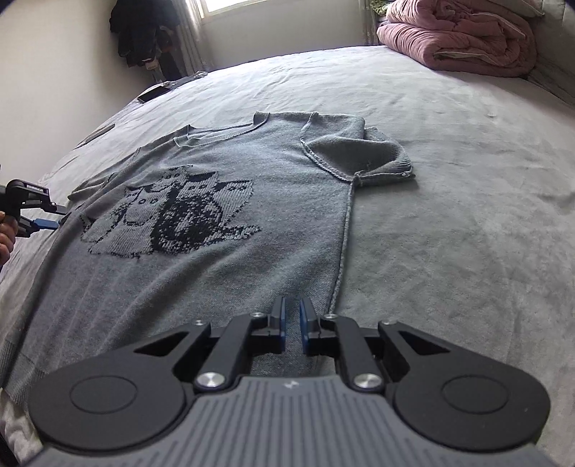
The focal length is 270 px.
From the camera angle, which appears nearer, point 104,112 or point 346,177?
point 346,177

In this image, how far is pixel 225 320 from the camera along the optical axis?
0.587 ft

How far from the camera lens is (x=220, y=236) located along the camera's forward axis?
0.243 meters

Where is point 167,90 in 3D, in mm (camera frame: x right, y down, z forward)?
(-682, -830, 1215)

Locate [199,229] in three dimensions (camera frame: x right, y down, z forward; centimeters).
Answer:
(-8.9, -0.9, 25.6)

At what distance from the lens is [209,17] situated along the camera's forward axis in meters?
1.764

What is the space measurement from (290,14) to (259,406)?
8.567 feet

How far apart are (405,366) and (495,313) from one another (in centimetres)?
13.6

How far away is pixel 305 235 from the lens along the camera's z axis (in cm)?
22.3

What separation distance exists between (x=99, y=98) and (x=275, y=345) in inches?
95.65

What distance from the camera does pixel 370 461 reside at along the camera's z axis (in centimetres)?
3.4

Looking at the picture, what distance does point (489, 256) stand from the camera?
6.70 inches

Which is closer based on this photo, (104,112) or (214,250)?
(214,250)

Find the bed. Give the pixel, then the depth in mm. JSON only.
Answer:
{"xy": [449, 222], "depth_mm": 204}

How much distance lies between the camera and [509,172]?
23.5 centimetres

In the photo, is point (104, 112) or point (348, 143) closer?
point (348, 143)

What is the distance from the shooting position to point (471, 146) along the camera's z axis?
28.6 centimetres

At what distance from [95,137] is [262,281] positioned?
3.981ft
